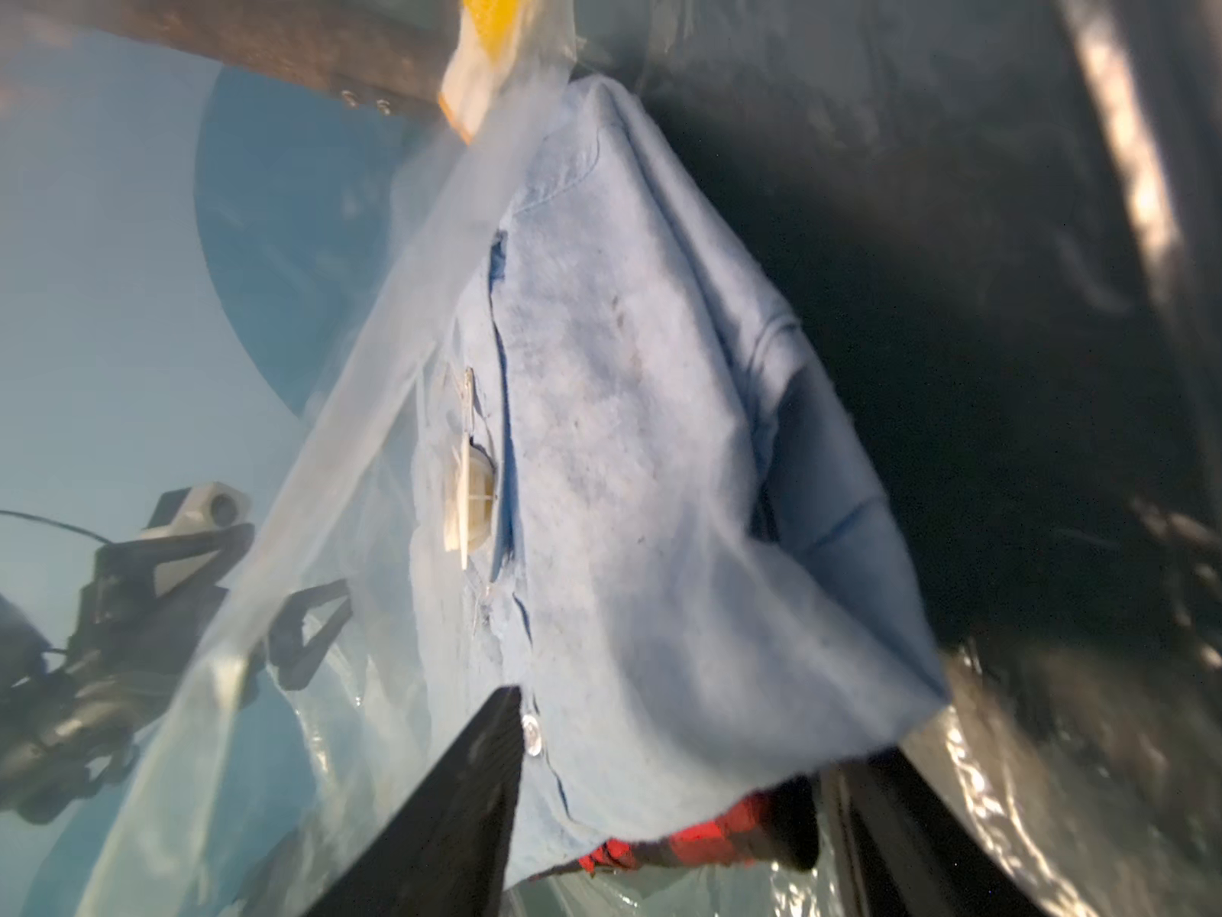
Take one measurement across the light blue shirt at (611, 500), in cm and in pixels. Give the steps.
Real size ≈ 15.0 cm
Edge pixels: (500, 226), (734, 801)
Apparent size = √((734 − 500)² + (801 − 226)²) = 621 px
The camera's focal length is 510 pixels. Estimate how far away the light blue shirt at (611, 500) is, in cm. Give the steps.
Distance = focal length × real size / apparent size = 510 × 15.0 / 621 = 12.3 cm
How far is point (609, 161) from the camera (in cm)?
12.3
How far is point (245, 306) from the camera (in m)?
0.589
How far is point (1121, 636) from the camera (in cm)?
7.8
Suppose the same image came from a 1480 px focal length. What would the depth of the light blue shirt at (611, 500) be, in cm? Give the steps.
Distance = focal length × real size / apparent size = 1480 × 15.0 / 621 = 35.7 cm
